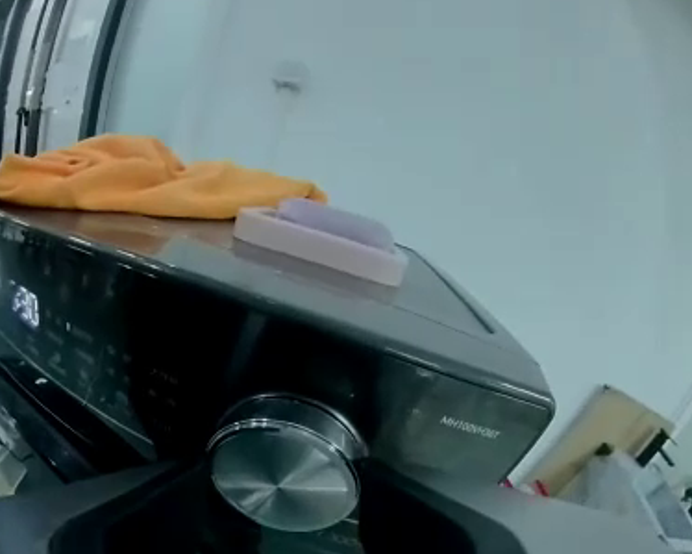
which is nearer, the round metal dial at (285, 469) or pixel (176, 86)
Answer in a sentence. For the round metal dial at (285, 469) versus pixel (176, 86), closer to the camera is the round metal dial at (285, 469).
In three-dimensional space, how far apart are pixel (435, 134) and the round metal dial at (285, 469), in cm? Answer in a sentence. The actual distance between pixel (435, 134) and the round metal dial at (285, 469) is close to 87.7 cm.
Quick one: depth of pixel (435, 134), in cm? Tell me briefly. The camera is separated from pixel (435, 134) by 77.3 cm.
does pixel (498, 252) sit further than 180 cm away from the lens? no
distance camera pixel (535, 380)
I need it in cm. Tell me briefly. The camera depth at pixel (535, 380) is 11.3 cm.
